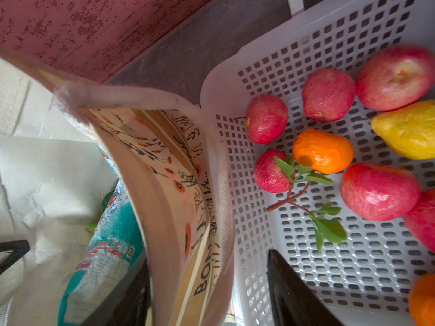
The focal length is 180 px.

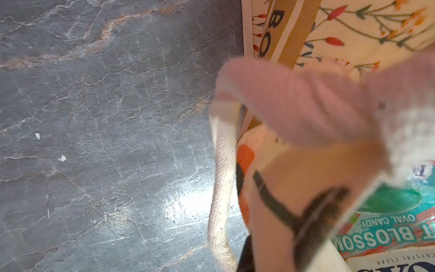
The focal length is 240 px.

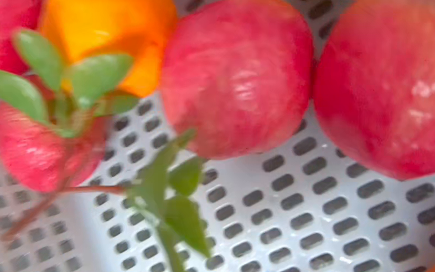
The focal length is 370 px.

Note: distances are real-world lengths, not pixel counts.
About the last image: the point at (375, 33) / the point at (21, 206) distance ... 6.9 inches
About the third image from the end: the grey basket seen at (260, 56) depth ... 8.2 inches
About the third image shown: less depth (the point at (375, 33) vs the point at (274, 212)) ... the point at (375, 33)
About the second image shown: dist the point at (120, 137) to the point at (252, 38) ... 6.9 inches
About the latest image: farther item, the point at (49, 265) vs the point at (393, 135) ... the point at (49, 265)
